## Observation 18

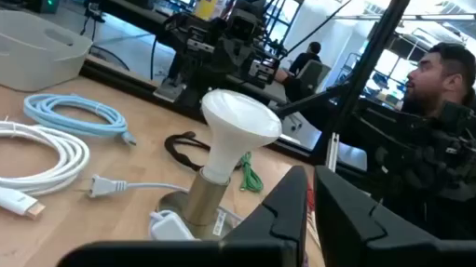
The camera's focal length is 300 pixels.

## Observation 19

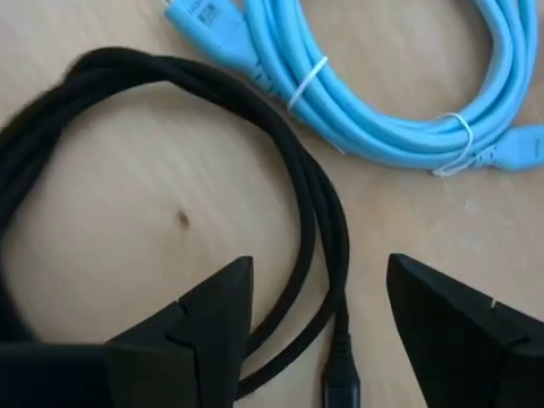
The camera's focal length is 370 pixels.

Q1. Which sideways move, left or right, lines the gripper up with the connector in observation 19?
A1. right

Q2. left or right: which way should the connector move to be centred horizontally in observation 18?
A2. right

